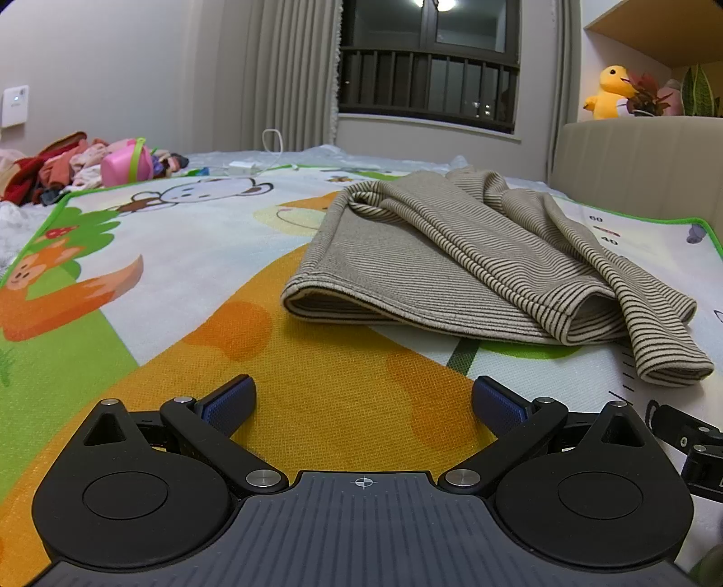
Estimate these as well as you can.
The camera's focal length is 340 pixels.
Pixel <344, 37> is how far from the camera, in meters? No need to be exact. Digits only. 1.9
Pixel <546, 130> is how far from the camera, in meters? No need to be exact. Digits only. 1.8
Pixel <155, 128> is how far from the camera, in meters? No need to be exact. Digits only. 1.4
